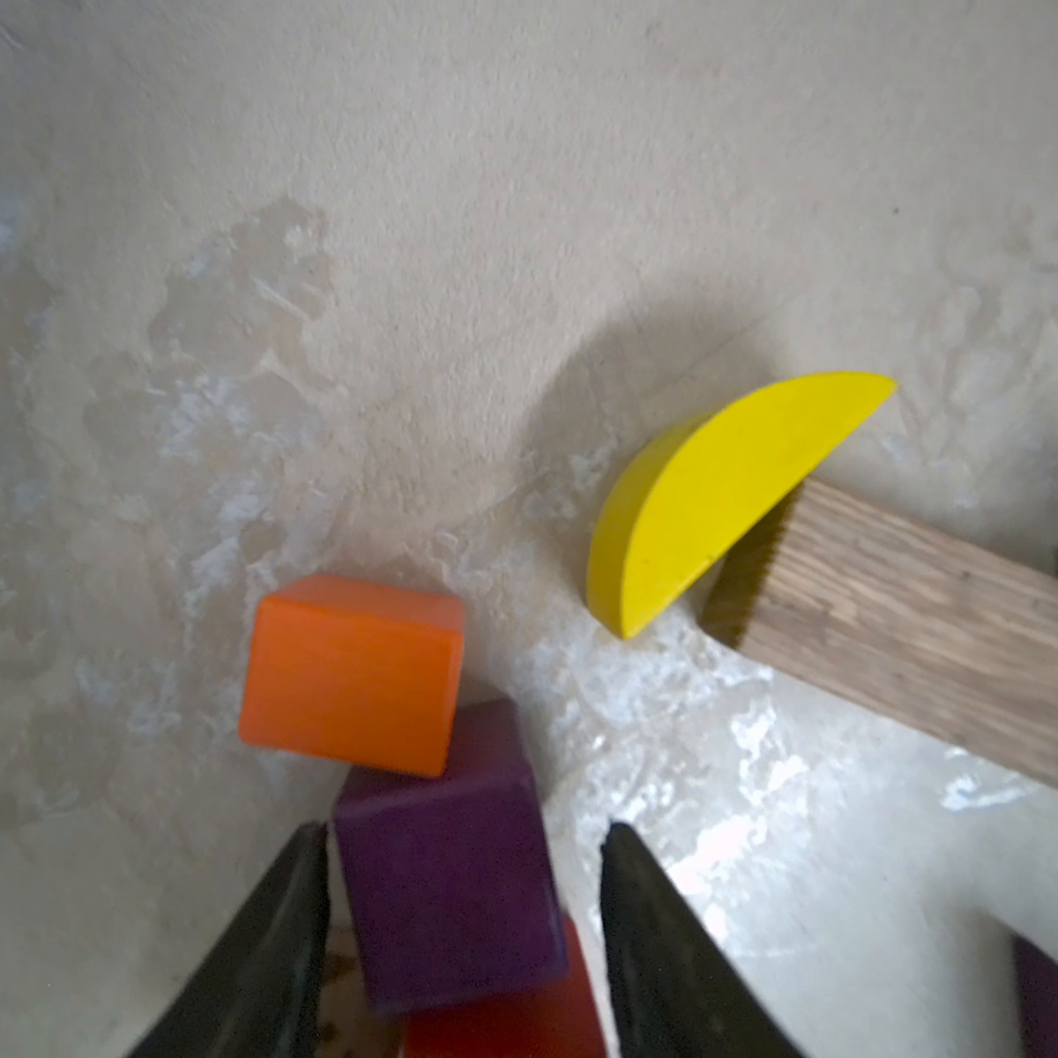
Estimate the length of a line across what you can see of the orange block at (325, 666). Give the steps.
Physical size ≈ 2.8 cm
Endpoints: (250, 654), (457, 689)
Apparent size = sqrt((457 - 250)^2 + (689 - 654)^2) = 210 px
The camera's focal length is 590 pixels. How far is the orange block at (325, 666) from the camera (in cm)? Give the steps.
Depth = focal length * physical size / apparent size = 590 * 2.8 / 210 = 7.9 cm
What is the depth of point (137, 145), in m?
0.101
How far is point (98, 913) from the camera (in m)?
0.107
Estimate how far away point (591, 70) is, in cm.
10.0
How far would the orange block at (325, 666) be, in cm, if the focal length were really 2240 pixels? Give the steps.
Depth = focal length * physical size / apparent size = 2240 * 2.8 / 210 = 29.9 cm
